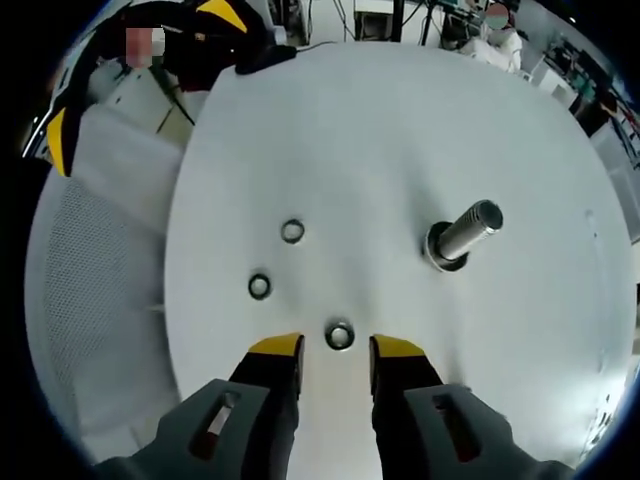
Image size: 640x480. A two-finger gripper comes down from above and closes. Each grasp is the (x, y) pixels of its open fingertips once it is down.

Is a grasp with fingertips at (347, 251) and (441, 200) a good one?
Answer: No

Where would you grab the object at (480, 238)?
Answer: [[431, 193], [485, 285]]

